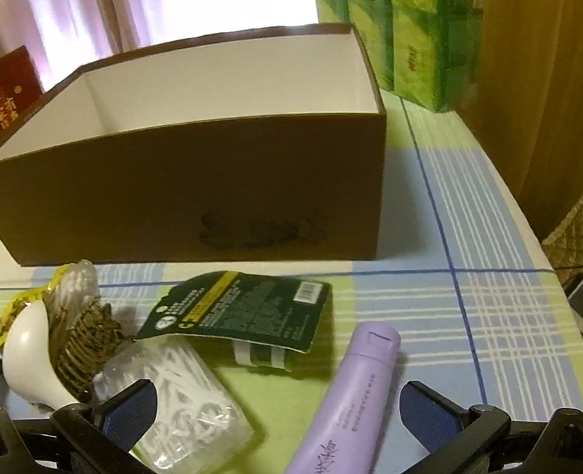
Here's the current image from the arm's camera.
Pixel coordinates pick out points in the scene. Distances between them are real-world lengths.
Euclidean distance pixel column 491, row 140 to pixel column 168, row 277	0.68m
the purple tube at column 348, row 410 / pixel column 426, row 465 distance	0.13m
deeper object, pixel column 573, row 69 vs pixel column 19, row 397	pixel column 573, row 69
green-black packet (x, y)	column 237, row 316
